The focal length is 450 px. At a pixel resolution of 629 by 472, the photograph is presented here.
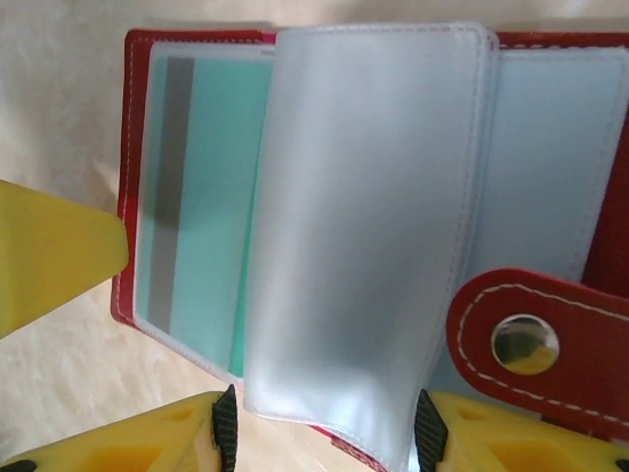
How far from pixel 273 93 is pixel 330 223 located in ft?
0.106

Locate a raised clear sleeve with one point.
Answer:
(346, 228)

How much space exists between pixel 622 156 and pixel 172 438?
86mm

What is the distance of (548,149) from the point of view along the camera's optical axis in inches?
3.08

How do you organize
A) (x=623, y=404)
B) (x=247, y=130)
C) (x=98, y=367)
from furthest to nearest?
(x=98, y=367) > (x=247, y=130) > (x=623, y=404)

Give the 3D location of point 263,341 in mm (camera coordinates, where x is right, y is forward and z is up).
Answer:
(-12, 108, -25)

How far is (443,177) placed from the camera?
0.085 m

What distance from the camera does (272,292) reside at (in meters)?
0.105

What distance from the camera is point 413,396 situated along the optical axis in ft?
0.307

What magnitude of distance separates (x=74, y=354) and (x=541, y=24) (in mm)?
227

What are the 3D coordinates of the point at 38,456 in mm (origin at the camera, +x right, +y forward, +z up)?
(-40, 65, -32)

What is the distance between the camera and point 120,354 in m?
0.189

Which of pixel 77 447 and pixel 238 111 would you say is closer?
pixel 77 447

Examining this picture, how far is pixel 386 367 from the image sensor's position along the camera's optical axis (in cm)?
9.6

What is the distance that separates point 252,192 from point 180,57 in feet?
0.159

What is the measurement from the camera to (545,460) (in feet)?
0.222

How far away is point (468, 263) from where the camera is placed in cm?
8.6

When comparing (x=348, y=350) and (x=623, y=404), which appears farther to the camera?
(x=348, y=350)
